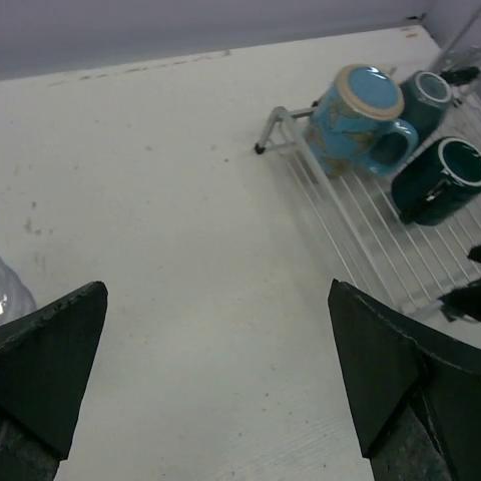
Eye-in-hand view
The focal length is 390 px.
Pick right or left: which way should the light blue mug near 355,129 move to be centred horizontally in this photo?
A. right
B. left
B
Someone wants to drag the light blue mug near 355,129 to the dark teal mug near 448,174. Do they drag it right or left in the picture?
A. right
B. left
A
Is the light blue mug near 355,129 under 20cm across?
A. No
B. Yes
B
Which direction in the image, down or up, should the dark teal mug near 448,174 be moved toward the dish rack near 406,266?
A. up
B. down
B
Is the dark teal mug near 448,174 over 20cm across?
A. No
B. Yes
A
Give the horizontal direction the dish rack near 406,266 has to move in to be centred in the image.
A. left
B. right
A
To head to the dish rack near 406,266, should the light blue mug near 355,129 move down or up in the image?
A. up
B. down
B
